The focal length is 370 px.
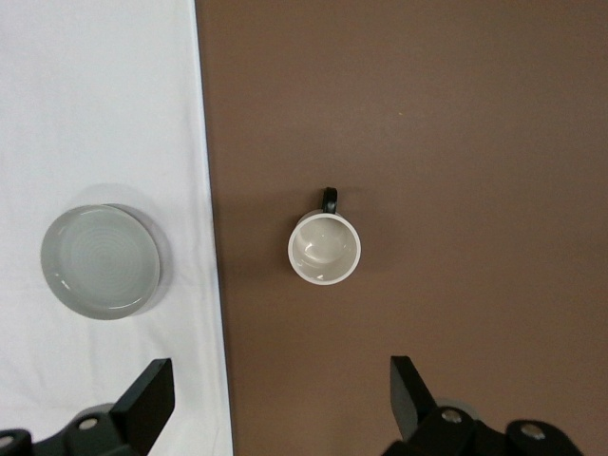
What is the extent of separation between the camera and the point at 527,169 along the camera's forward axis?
537mm

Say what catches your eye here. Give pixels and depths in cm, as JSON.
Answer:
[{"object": "mug", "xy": [325, 249], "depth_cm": 56.3}, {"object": "gray plate", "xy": [101, 260], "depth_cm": 57.1}]

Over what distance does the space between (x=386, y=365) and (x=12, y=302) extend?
61.8 cm

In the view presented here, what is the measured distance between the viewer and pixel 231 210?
559mm

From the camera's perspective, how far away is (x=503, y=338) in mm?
584

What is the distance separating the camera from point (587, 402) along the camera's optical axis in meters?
0.600

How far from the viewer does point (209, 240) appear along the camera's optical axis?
568 millimetres

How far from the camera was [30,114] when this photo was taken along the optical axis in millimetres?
539

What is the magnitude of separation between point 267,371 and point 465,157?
458 millimetres

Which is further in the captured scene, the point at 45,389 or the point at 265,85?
the point at 45,389

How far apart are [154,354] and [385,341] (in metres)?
0.380

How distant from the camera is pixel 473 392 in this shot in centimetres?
60.3

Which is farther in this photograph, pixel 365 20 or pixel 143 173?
pixel 143 173

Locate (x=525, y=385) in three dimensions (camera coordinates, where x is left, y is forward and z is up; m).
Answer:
(-0.360, 0.598, -0.256)

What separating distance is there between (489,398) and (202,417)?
19.02 inches

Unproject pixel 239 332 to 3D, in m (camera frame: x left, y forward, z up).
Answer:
(0.108, 0.595, -0.166)

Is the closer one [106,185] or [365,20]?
[365,20]

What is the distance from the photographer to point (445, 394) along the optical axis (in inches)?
23.79
